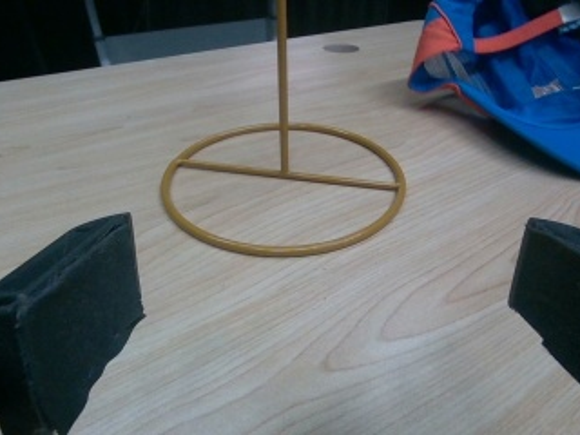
Q1. Tell me the distance from the camera to pixel <251, 367>. [centimeters] Digits only.
A1. 15.5

Q2. I'm wondering how far pixel <251, 367> is from pixel <116, 62>. [centimeters] Digits only.
A2. 173.1

Q3. Who's closer to the camera, pixel <444, 256> or pixel <504, 336>?
A3. pixel <504, 336>

Q4. Is distance camera to pixel <446, 354> smaller than 30 centimetres?
A4. yes

Q5. How far off is pixel <116, 62> from whoever took this picture in centimeters? Digits only.
A5. 158.7

